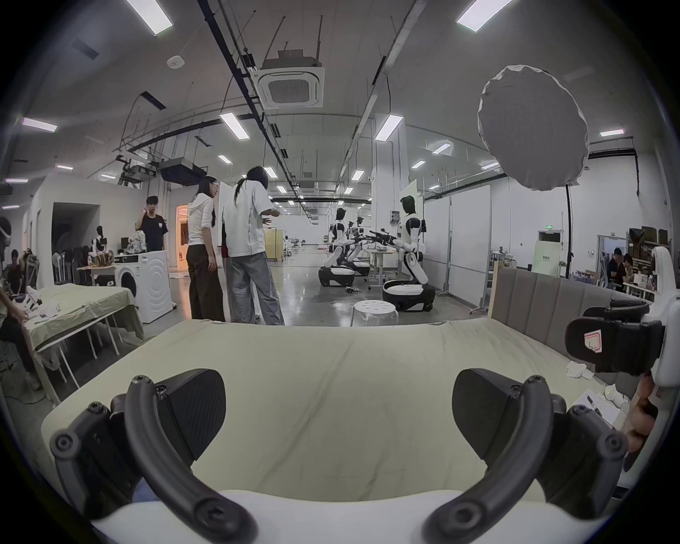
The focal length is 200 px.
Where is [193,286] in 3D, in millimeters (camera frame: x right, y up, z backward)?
(-1404, -131, -1601)

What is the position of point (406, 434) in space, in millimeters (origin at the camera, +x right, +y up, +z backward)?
(164, -402, -379)

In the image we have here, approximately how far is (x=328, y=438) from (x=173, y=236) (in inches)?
322.07

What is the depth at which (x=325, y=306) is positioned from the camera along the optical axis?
112.05 inches

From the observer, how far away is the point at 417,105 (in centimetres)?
421.3

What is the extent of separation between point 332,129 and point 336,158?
1.658 metres

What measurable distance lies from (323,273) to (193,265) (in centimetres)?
254.3

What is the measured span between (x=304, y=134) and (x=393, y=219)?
4.482 meters

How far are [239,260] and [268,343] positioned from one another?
1.028m

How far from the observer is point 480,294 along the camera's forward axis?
2419 mm

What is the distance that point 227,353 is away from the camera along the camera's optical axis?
71.8 centimetres

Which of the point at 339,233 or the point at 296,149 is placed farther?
the point at 296,149

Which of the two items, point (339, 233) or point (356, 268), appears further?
point (356, 268)

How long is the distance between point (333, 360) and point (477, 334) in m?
0.780

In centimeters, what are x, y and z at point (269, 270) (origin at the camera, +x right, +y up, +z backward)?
(-63.0, 2.1, -172.6)

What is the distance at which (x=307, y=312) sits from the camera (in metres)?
2.576

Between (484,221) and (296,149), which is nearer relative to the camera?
(484,221)

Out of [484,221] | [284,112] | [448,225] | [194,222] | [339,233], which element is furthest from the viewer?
[284,112]

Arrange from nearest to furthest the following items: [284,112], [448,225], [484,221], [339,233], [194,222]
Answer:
[194,222] < [484,221] < [448,225] < [339,233] < [284,112]

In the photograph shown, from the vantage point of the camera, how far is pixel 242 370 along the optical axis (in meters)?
0.615

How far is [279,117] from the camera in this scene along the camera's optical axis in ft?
16.847

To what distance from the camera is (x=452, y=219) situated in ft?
10.076

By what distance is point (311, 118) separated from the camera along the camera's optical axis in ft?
17.244
